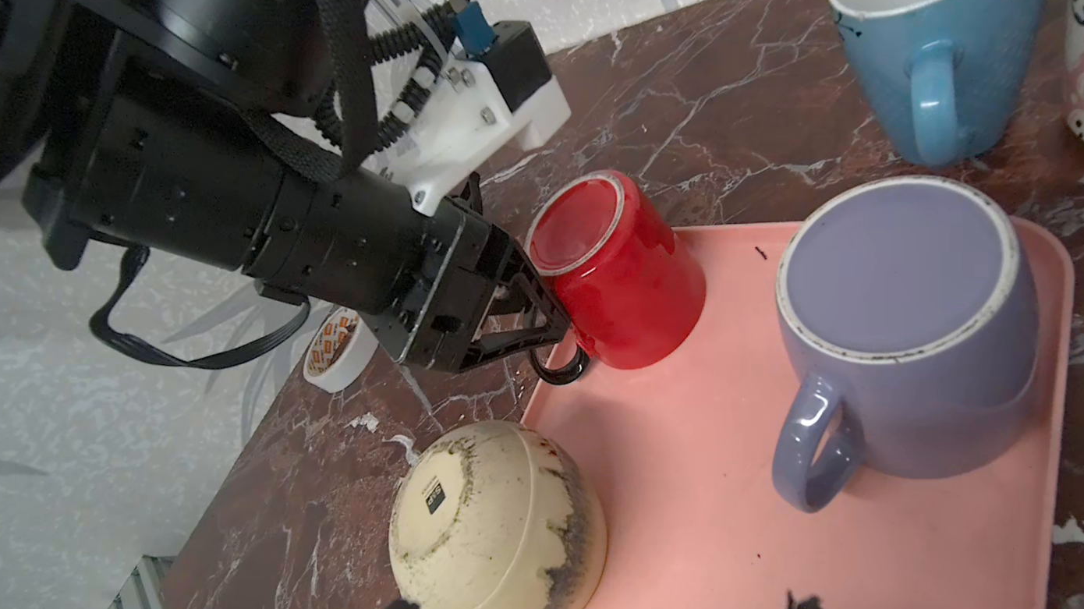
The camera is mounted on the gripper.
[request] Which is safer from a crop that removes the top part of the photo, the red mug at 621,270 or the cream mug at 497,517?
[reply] The cream mug
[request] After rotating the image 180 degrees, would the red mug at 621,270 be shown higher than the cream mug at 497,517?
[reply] No
